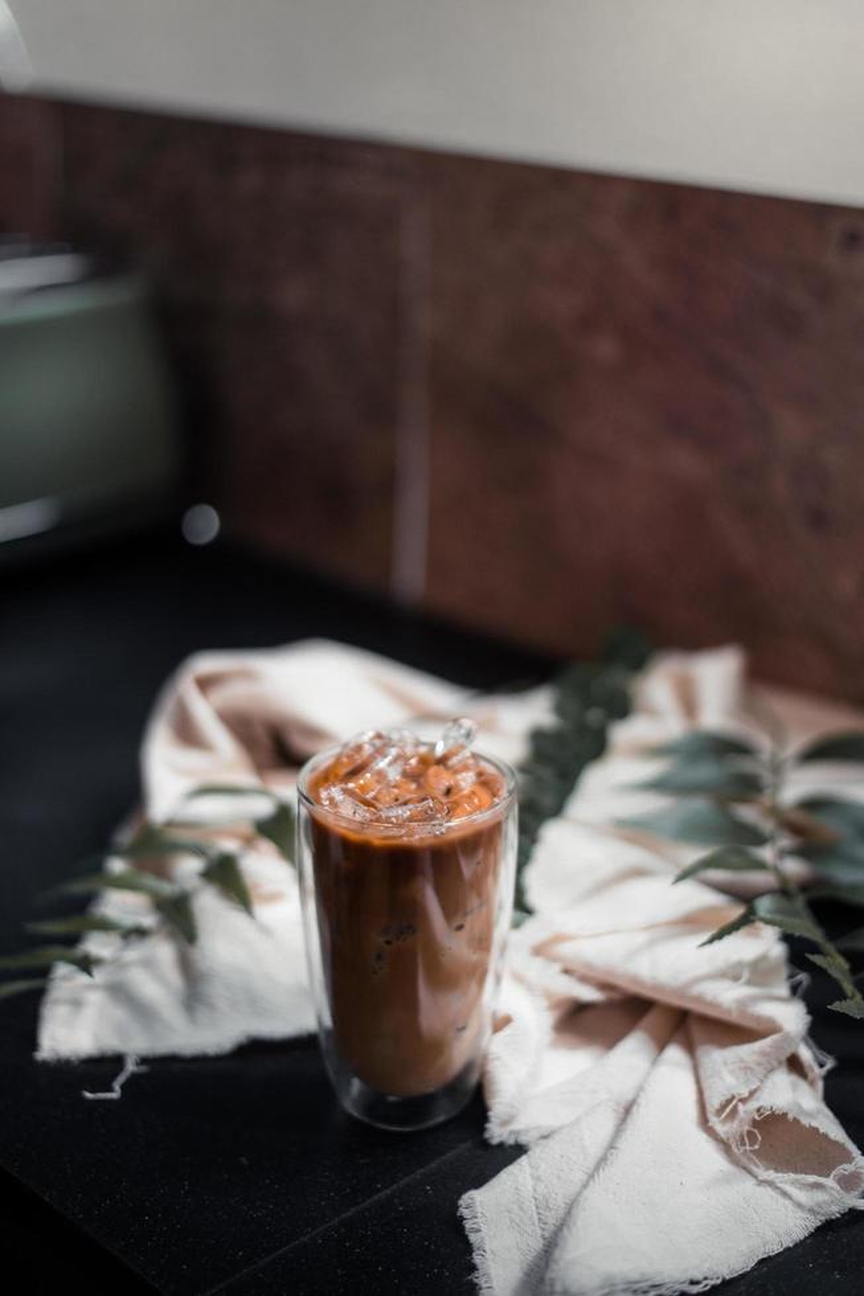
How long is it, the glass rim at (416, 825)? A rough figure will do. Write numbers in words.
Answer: Seven centimetres
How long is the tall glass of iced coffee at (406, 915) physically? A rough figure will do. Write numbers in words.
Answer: Fourteen centimetres
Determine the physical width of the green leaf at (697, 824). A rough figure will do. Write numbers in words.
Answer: Two centimetres
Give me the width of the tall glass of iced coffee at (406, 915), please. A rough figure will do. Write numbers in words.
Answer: Seven centimetres
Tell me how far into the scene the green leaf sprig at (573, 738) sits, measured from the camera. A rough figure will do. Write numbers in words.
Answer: Ninety-nine centimetres
